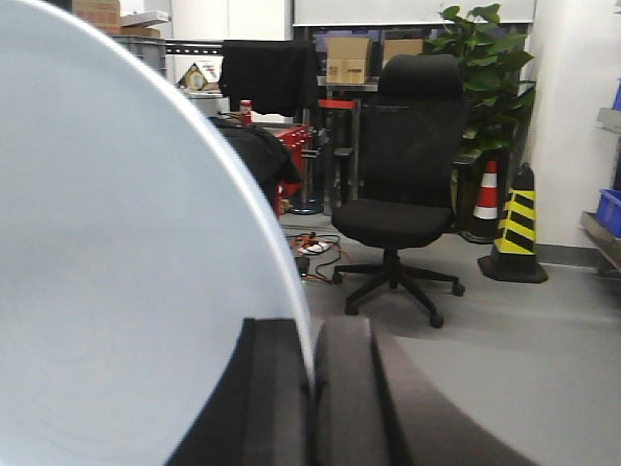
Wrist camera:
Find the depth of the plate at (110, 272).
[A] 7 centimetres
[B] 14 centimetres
[B]
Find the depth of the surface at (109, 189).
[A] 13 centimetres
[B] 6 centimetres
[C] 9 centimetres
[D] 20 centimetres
[A]
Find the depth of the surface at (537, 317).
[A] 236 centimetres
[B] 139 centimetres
[A]
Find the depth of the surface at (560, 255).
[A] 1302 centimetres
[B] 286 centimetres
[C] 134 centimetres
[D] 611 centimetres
[B]
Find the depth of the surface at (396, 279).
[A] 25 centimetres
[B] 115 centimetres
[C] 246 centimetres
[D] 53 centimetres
[C]
